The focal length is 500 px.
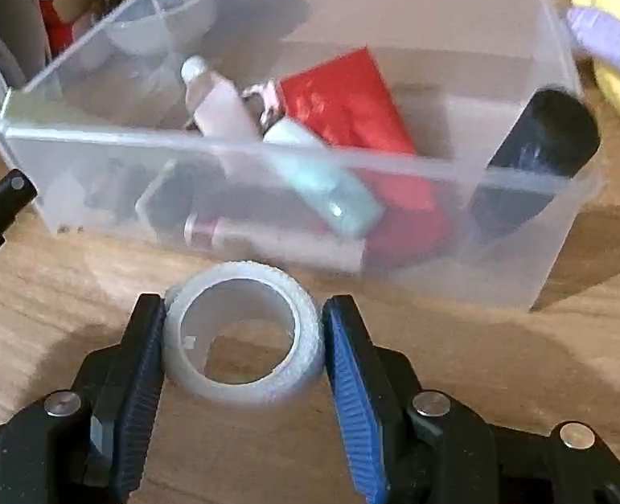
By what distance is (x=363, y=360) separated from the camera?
9.7 centimetres

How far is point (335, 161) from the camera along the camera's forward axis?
0.156 m

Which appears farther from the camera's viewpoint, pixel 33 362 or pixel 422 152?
pixel 422 152

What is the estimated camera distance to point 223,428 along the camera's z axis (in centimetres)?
17.9

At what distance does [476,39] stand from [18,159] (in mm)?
260

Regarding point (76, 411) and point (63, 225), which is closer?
point (76, 411)

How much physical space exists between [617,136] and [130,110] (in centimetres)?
30.5

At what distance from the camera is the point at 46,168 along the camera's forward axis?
0.212 m

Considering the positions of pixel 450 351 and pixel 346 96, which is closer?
pixel 450 351

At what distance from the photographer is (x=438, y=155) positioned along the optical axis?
262 millimetres

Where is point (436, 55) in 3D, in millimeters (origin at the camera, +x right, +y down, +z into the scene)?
(79, -115, 277)

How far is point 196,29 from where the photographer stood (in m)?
0.306

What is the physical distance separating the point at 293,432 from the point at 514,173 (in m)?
0.116

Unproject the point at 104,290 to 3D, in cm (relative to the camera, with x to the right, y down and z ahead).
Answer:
(-10.0, 2.1, 22.8)

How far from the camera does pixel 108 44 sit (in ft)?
0.863

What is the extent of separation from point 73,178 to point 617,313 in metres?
0.254

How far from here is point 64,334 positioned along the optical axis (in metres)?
0.211
